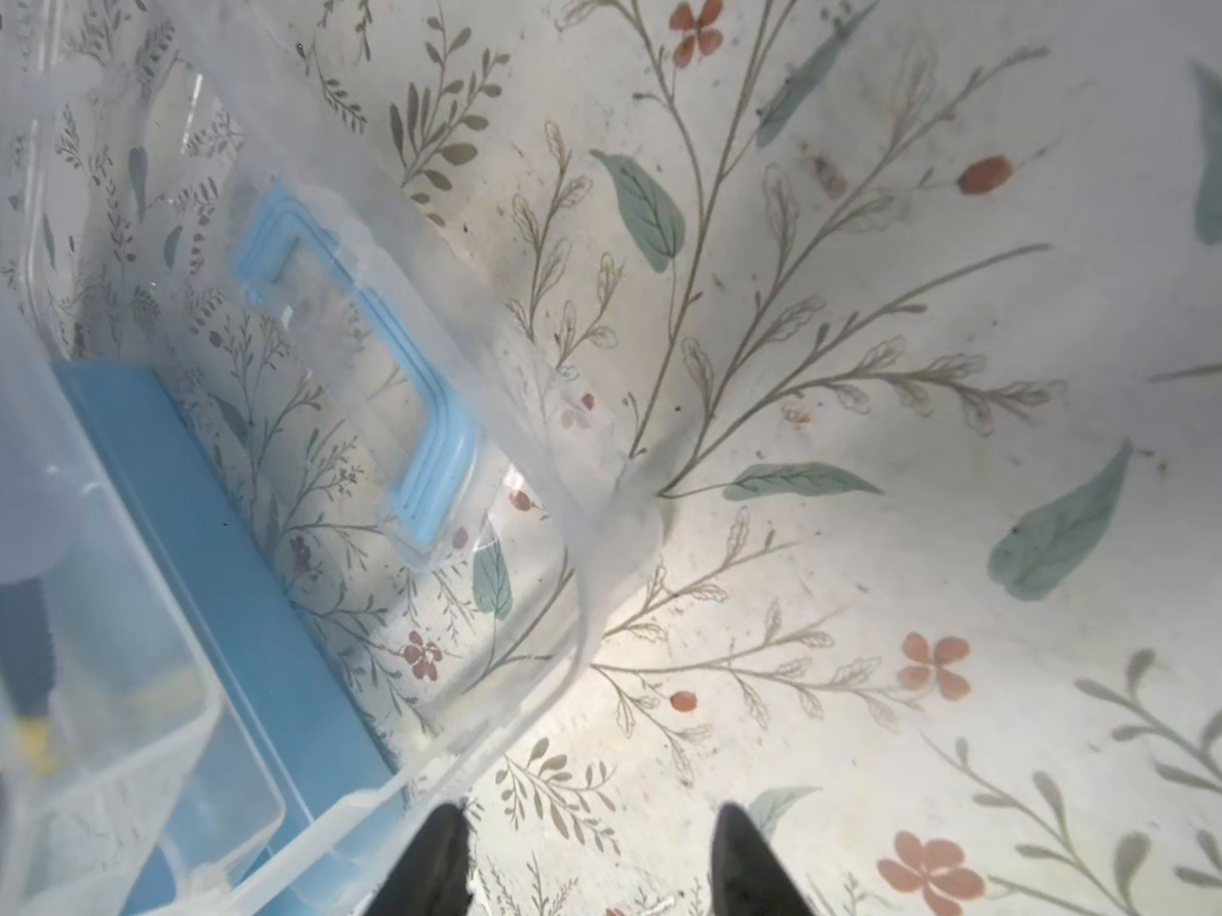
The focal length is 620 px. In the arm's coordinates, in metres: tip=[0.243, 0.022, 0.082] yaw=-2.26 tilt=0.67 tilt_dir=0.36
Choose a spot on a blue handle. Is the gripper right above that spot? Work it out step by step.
Blue handle: pixel (280, 230)
Where the gripper would land: (748, 663)
Gap right in the picture: about -0.182 m
Gap up in the picture: about 0.118 m
Picture right, in the arm's axes = (cos(yaw), sin(yaw)) = (cos(-2.26), sin(-2.26)) = (-0.636, -0.772)
Picture up, in the arm's axes = (-sin(yaw), cos(yaw)) = (0.772, -0.636)
Move = gap right * picture right + gap up * picture up = -0.182 * (-0.636, -0.772) + 0.118 * (0.772, -0.636) = (0.207, 0.065) m
New position = tip + move = (0.243, 0.022) + (0.207, 0.065) = (0.450, 0.087) m
Distance to move = sqrt(0.207^2 + 0.065^2) = 0.217 m
Lined up (within 0.02 m)? 0.217 >= 0.02, so no
